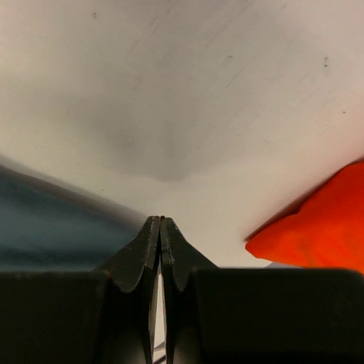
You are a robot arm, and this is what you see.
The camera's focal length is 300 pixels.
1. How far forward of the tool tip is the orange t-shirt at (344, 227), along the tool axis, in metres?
Roughly 0.038 metres
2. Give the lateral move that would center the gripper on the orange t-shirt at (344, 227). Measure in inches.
Right 5.5 inches
